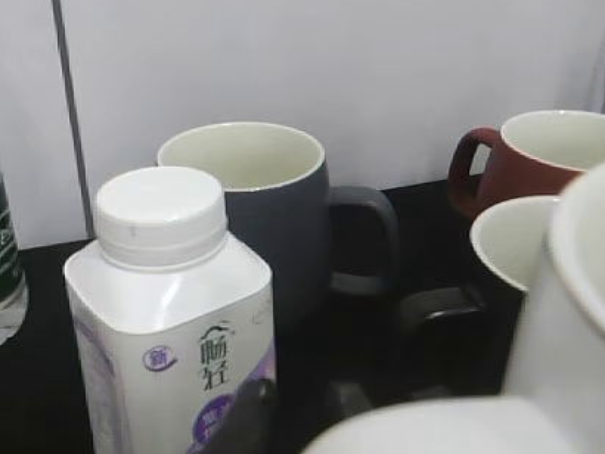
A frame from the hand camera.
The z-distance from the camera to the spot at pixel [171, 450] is 22.3 centimeters.
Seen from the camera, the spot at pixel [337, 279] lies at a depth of 34.9 centimeters.
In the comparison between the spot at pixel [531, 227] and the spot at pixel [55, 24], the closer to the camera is the spot at pixel [531, 227].
